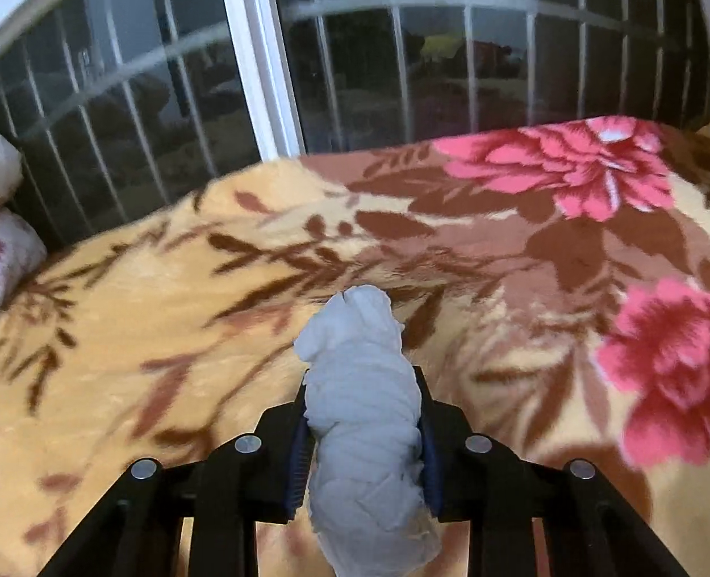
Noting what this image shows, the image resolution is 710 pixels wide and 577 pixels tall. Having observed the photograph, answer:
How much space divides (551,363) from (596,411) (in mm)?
43

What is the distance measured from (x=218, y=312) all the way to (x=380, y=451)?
215 mm

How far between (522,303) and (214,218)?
31.5 centimetres

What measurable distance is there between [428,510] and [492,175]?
360 mm

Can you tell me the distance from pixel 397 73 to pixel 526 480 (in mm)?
534

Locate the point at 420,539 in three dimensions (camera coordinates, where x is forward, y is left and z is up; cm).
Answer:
(6.3, -1.5, -5.7)

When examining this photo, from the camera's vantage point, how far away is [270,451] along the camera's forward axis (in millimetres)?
76

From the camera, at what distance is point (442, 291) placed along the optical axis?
246mm

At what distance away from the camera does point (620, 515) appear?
0.043 meters

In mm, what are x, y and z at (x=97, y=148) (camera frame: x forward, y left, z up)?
(467, 465, 254)

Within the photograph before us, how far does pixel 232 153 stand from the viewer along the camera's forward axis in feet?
1.691

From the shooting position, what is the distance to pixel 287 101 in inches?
14.10

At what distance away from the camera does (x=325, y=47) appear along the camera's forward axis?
418 mm

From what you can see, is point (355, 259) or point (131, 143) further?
point (131, 143)

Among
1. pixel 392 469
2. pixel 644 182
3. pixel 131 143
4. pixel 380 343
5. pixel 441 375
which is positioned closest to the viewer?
pixel 392 469

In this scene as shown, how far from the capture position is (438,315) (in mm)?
229

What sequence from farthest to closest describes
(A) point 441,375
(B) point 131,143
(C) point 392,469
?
(B) point 131,143 → (A) point 441,375 → (C) point 392,469

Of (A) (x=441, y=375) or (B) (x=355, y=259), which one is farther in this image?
(B) (x=355, y=259)

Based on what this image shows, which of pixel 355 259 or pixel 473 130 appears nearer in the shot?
pixel 355 259

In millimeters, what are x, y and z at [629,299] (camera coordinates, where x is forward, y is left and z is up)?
(207, -208, -7)

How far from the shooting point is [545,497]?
0.060m

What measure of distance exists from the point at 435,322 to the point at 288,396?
0.105 metres

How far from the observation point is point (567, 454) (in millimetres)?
144
